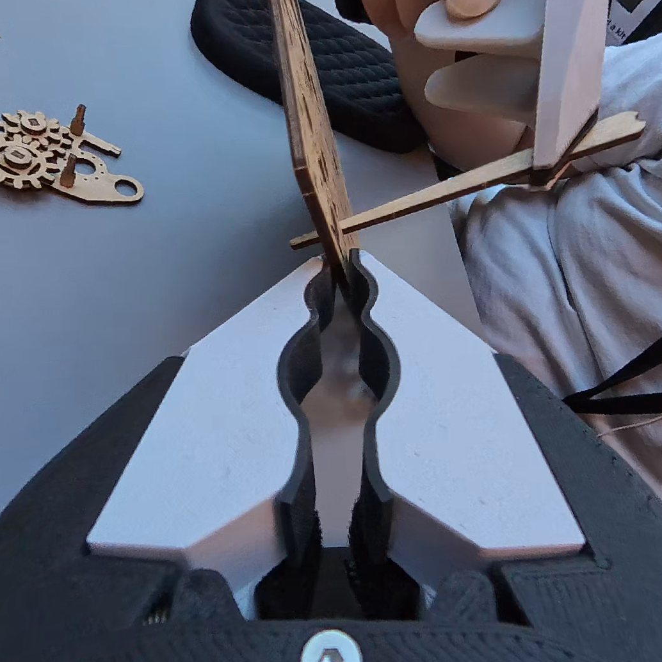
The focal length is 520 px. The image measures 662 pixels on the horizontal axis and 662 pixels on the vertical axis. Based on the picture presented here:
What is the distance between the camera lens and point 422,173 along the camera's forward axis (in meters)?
0.392

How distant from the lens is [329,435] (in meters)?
0.234

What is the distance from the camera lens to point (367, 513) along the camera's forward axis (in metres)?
0.078

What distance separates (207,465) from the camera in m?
0.077

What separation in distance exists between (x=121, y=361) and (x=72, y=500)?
0.463 feet

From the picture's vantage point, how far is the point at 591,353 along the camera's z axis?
381mm

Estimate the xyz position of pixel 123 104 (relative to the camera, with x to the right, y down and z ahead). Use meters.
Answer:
(-0.110, -0.122, 0.274)

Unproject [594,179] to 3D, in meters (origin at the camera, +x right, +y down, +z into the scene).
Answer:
(0.213, -0.122, 0.401)

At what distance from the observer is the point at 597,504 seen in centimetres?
6.9

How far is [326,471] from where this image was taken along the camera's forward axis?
225 mm

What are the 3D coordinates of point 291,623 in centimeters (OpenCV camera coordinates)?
(-0.4, 3.0, 5.5)

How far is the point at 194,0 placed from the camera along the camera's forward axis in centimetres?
35.6

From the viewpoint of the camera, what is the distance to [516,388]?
8.7 cm
